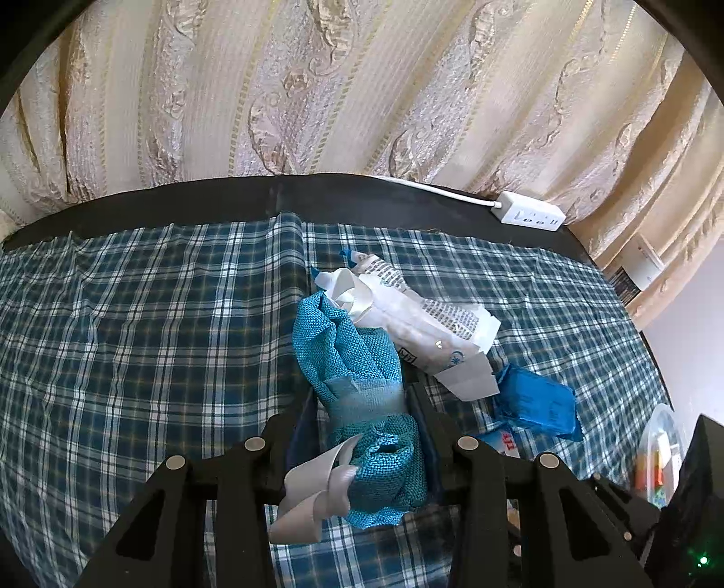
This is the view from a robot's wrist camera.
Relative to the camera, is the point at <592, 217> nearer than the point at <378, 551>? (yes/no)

no

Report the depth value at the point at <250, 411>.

5.7 inches

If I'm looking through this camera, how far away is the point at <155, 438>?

4.7 inches

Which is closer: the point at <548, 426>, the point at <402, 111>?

the point at <548, 426>

